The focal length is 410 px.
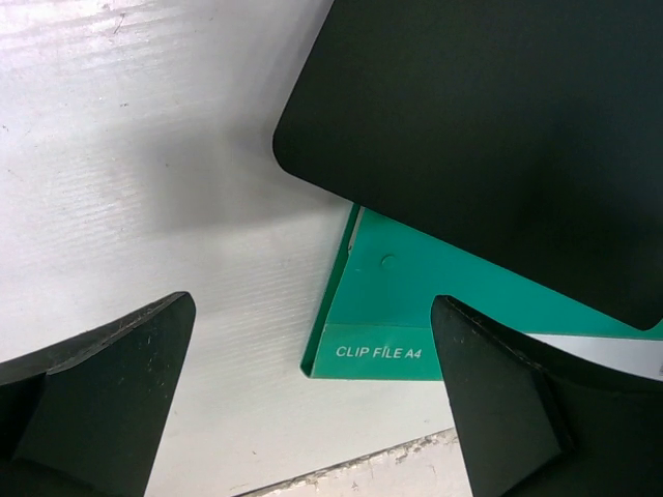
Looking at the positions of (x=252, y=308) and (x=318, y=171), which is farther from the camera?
(x=252, y=308)

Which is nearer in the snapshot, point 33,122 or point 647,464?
point 647,464

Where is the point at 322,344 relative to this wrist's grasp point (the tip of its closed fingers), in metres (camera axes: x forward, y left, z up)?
(0.065, -0.003, -0.030)

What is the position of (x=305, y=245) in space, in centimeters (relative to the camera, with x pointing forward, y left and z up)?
(19.6, 1.1, 0.4)

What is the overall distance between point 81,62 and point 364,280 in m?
0.14

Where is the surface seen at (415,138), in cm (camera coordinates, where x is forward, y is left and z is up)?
(17.3, -3.8, 5.0)

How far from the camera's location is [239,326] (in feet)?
0.69

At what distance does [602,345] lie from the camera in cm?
29.0

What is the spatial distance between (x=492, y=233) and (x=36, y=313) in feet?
0.73

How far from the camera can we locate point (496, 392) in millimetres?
93

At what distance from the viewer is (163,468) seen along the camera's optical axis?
0.830 feet

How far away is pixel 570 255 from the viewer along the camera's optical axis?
23.3cm

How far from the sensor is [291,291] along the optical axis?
20.8cm

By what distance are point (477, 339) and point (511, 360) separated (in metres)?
0.02

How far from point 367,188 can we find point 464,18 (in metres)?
0.08

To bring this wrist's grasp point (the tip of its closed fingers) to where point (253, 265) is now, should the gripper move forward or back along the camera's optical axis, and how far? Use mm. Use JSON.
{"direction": "forward", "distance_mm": 45}

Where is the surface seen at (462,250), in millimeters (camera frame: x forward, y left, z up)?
(212, -71, 3)

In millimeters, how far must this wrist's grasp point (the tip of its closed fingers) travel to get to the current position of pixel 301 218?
52

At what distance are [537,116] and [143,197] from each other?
17.7 cm

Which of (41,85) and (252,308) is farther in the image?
(252,308)

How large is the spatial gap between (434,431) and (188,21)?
299mm

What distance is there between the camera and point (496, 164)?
7.53 inches

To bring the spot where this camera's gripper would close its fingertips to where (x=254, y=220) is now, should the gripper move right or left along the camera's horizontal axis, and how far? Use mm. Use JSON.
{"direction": "left", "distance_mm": 27}

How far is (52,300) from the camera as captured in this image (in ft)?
0.59

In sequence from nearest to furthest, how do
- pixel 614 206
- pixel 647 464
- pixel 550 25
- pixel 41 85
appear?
pixel 647 464 < pixel 41 85 < pixel 550 25 < pixel 614 206

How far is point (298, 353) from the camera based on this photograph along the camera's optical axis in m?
0.23

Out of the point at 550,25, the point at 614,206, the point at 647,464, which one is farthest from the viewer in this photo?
the point at 614,206
